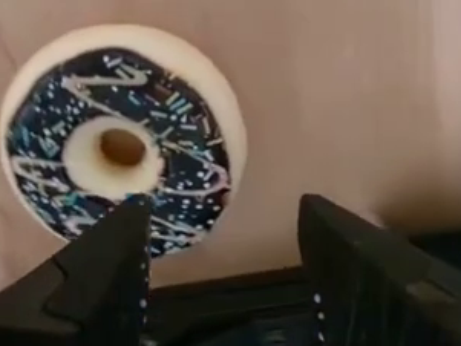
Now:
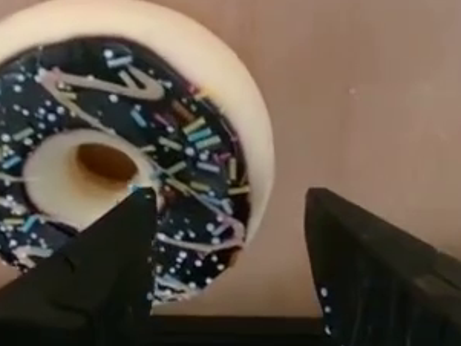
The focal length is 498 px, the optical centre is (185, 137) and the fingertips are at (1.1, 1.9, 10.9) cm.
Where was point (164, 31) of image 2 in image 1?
[142, 38]
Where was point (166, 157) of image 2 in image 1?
[158, 125]
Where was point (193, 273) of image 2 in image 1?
[198, 216]
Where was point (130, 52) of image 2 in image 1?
[120, 55]
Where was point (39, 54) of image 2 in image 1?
[61, 68]
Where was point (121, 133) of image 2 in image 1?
[125, 114]
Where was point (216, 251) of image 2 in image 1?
[210, 194]
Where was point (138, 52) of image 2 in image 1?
[125, 54]
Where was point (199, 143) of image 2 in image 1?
[179, 110]
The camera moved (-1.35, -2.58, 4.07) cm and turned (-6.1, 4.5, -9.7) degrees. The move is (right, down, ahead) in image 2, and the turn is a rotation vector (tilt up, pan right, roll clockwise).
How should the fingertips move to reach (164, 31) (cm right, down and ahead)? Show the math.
Match in image 1: (142, 38)
Lens distortion: small
With the camera's turn undone = (142, 38) rotated by (6.1, -4.5, 9.7) degrees = (123, -29)
Disparity in y = -29 − 31 = -60 px
Pixels from centre = -29 − 137 = -166 px
Depth = (focal length × move down − pixels from centre × move ahead) / disparity = (498 × (-2.58) − (-166) × 4.07) / (-60) = (-1284.84 − (-675.62)) / (-60) = -609.22 / (-60) = 10.2 cm
Right of the camera = (x − centre x) × depth / focal length = (164 − 185) × 10.2 / 498 = -0.4 cm
Down from the camera = (y − centre y) × depth / focal length = (31 − 137) × 10.2 / 498 = -2.2 cm
Offset = (right, down, depth) − fingertips = (-0.4, -2.2, 10.2) − (1.1, 1.9, 10.9) = (-1.5, -4.1, -0.7) cm
If I closed now, would that point be between the fingertips? no
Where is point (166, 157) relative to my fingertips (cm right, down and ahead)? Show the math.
Match in image 1: (158, 125)
Lens distortion: small
With the camera's turn undone = (158, 125) rotated by (6.1, -4.5, 9.7) degrees = (125, 64)
Disparity in y = 64 − 157 = -93 px
Pixels from centre = 64 − 137 = -73 px
Depth = (focal length × move down − pixels from centre × move ahead) / disparity = (498 × (-2.58) − (-73) × 4.07) / (-93) = (-1284.84 − (-297.11)) / (-93) = -987.73 / (-93) = 10.6 cm
Right of the camera = (x − centre x) × depth / focal length = (166 − 185) × 10.6 / 498 = -0.4 cm
Down from the camera = (y − centre y) × depth / focal length = (157 − 137) × 10.6 / 498 = 0.4 cm
Offset = (right, down, depth) − fingertips = (-0.4, 0.4, 10.6) − (1.1, 1.9, 10.9) = (-1.5, -1.5, -0.3) cm
If I closed now, would that point be between the fingertips? maybe
